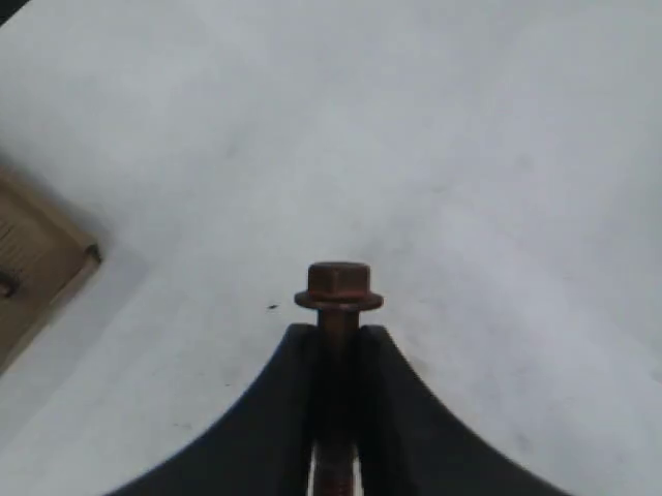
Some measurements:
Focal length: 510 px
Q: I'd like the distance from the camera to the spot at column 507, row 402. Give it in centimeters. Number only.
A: 35.7
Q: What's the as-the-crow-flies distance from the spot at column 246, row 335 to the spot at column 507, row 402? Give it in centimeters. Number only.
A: 18.7
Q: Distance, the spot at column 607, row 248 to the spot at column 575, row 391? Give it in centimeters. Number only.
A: 11.5
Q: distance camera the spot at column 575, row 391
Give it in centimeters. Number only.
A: 37.3
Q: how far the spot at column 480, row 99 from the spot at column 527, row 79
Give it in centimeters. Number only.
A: 4.9
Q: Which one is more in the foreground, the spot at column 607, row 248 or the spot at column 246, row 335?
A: spot at column 246, row 335
